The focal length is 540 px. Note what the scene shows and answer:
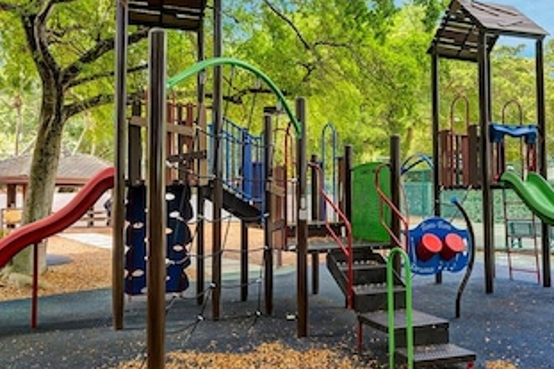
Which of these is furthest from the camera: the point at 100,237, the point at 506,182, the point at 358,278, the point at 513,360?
the point at 100,237

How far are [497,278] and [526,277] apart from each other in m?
0.69

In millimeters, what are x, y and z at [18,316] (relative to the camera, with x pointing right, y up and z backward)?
(-3496, -1783, -7285)

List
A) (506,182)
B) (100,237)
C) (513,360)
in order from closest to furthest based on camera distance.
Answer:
(513,360) → (506,182) → (100,237)

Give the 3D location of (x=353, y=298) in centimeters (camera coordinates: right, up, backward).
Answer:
(82, -122, -572)

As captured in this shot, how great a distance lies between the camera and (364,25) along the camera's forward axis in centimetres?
1050

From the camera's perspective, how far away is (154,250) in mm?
3592

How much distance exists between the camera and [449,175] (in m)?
9.26

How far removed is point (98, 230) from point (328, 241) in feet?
65.6

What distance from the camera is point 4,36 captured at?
10.9 m

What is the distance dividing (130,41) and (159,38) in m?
6.11

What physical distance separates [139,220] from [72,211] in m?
1.04

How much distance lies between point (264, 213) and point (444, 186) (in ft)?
13.9

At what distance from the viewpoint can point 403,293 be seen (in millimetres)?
6359

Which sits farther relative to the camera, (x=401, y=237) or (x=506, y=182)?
(x=506, y=182)

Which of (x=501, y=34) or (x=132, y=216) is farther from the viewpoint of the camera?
(x=501, y=34)

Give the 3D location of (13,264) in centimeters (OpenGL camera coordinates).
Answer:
(-483, -147, -986)

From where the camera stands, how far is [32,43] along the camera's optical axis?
873 centimetres

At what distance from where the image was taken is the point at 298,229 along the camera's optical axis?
18.9 ft

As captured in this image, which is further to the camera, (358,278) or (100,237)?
(100,237)

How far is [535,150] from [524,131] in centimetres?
69

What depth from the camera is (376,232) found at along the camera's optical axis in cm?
708

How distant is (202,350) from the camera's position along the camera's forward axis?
5531mm
